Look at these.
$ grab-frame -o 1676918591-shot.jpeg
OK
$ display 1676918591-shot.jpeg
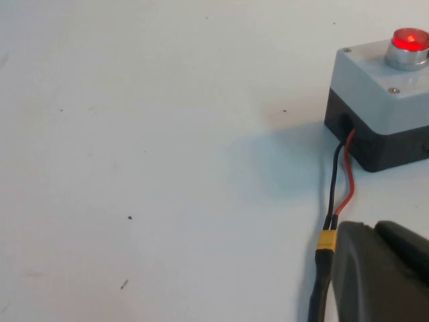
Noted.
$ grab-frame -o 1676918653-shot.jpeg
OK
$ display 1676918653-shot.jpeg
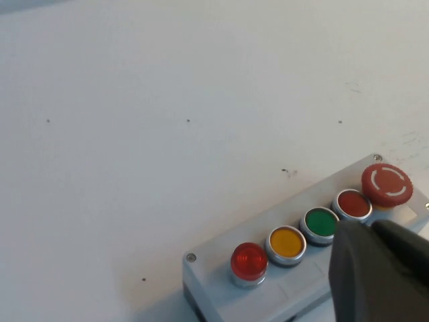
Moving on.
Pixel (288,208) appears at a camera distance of 12.8 inches.
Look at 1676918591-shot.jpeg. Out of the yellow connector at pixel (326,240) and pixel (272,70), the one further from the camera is pixel (272,70).
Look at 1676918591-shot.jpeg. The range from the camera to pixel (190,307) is 9.2 inches.
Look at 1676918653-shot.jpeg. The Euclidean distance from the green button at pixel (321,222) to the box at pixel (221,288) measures 3.5 inches.
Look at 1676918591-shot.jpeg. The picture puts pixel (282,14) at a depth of 20.6 inches.
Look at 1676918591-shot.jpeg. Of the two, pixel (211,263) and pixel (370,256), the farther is pixel (211,263).
